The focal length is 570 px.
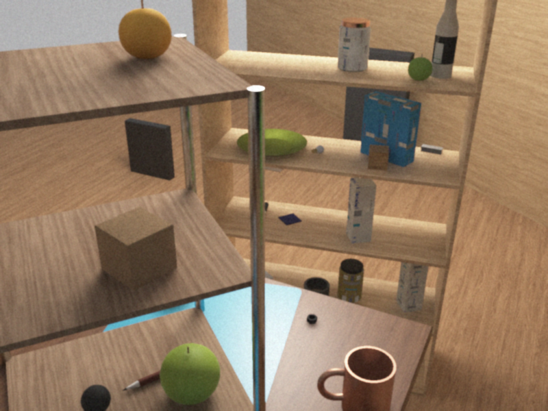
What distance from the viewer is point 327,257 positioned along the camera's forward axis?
2785mm

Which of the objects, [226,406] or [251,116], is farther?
[226,406]

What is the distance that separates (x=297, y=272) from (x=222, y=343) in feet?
4.172

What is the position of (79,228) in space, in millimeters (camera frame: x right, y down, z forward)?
(-264, 31, 780)

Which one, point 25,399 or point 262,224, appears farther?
point 25,399

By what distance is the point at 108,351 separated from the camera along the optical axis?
901 millimetres

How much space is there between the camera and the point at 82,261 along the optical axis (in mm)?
711

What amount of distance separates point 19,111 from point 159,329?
52.7cm

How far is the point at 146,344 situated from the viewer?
91.5 cm

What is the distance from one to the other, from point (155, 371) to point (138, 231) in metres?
0.304

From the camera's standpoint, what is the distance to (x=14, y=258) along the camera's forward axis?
0.715 metres

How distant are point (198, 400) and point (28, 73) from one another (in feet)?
1.534

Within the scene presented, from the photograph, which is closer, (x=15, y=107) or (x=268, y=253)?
(x=15, y=107)

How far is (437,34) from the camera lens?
61.80 inches

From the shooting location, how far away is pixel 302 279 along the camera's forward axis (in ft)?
7.056

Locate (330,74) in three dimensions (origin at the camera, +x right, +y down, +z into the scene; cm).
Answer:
(16.2, -37.6, 164.4)

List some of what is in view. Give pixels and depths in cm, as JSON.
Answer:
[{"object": "ball", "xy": [95, 399], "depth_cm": 77.1}, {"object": "mug", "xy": [359, 388], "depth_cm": 76.1}, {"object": "box", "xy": [136, 247], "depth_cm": 63.8}]

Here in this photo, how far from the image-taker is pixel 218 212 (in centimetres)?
200.6
